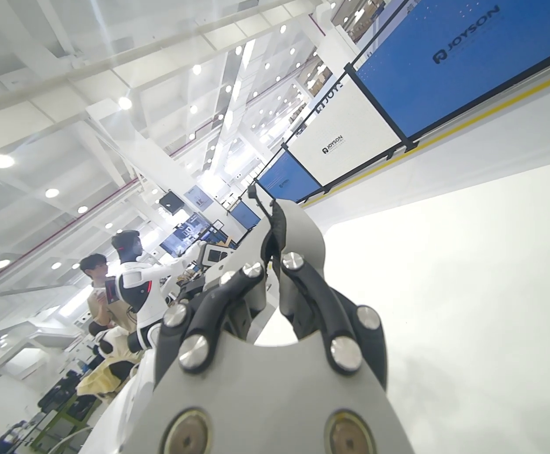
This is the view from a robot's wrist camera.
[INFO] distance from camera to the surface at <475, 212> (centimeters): 34.8
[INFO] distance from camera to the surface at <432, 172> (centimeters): 158.7
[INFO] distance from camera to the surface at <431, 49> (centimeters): 153.2
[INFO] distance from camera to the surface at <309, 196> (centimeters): 358.9
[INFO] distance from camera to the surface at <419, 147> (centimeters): 198.1
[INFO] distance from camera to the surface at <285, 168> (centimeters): 342.3
